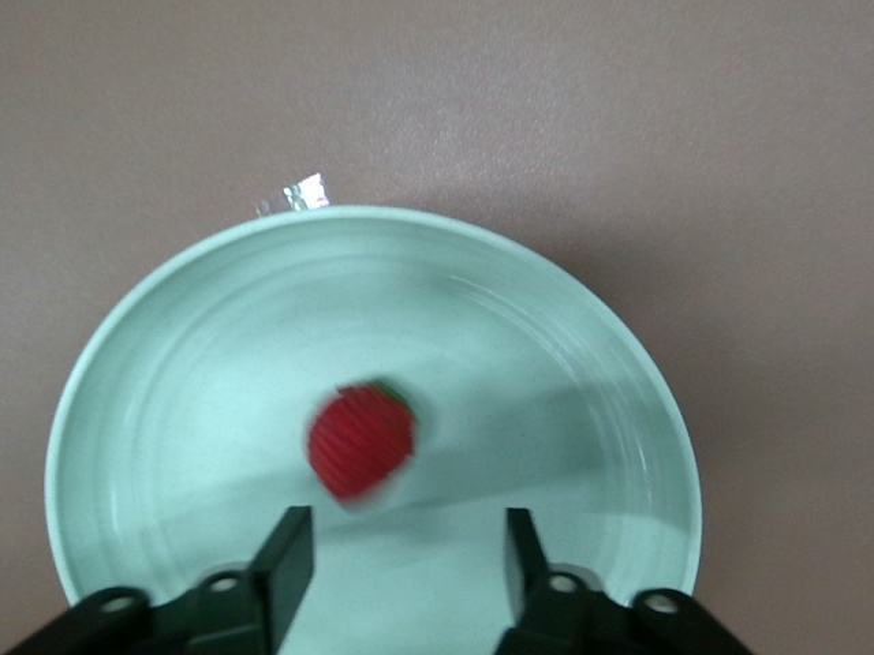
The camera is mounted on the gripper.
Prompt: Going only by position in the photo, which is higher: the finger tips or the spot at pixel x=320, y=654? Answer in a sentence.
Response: The finger tips are higher in the photo.

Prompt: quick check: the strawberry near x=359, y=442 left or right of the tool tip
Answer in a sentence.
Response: With respect to the fingers, the strawberry near x=359, y=442 is located on the left.

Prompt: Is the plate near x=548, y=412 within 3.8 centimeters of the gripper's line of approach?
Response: No

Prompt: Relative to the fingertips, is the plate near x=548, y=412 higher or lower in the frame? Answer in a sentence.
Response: The plate near x=548, y=412 is higher in the frame.

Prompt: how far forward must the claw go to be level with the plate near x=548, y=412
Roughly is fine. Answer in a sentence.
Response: Along where the gripper points, the separation between its tips and the plate near x=548, y=412 is 1 centimeter.

